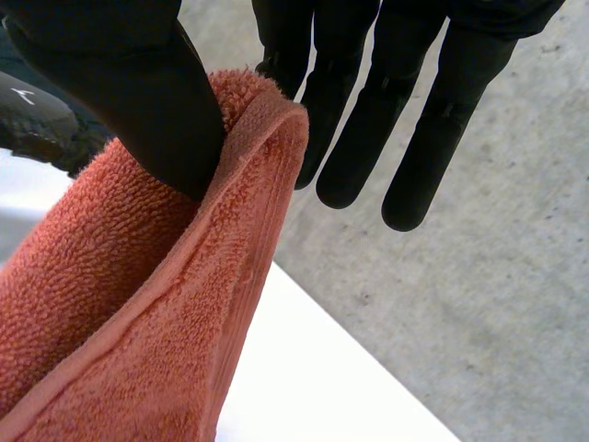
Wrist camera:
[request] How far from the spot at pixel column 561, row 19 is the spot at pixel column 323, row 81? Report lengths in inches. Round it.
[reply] ~25 inches
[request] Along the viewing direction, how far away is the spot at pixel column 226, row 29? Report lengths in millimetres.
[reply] ~823 millimetres
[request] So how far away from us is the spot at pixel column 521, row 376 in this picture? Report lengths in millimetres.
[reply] ~566 millimetres
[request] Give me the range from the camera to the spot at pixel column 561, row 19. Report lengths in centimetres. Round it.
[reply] ~54 centimetres
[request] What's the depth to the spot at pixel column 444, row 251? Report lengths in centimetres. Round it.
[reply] ~61 centimetres
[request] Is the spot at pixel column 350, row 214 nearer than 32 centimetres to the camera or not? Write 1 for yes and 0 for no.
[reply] 0
